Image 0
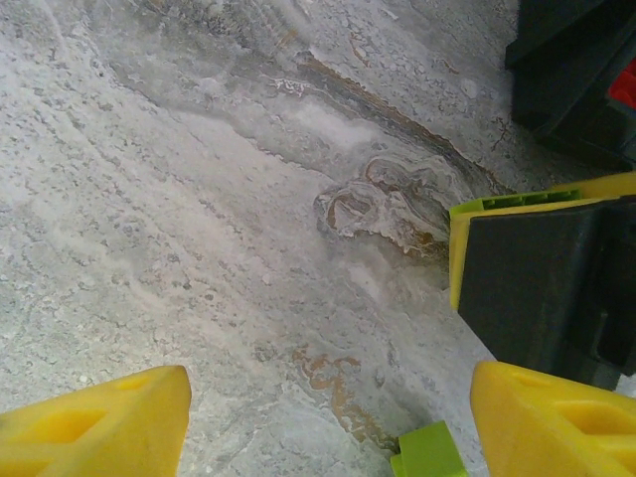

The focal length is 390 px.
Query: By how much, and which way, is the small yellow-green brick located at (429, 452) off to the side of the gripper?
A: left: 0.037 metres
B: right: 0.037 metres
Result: B
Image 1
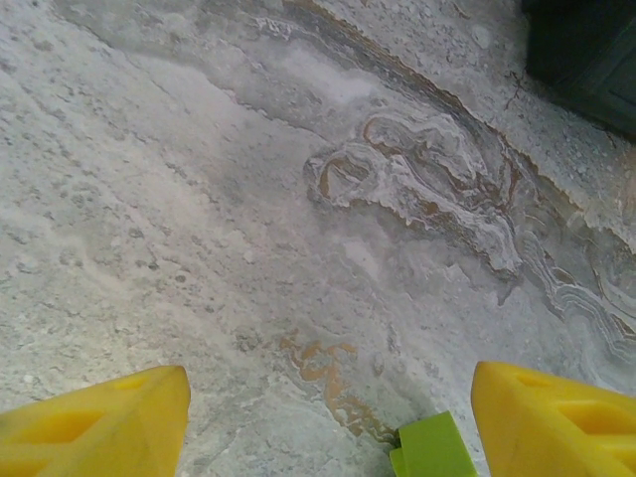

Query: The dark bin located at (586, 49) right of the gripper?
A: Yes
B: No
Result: A
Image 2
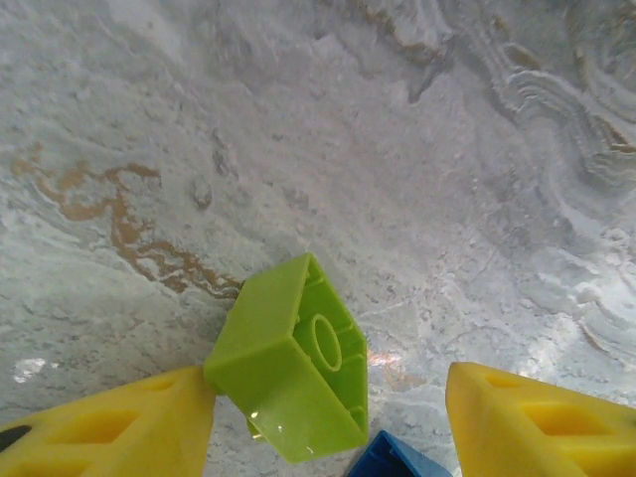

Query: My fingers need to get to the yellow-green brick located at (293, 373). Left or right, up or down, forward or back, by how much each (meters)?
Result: left: 0.007 metres, up: 0.018 metres, back: 0.015 metres
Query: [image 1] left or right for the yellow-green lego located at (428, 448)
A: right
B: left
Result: A
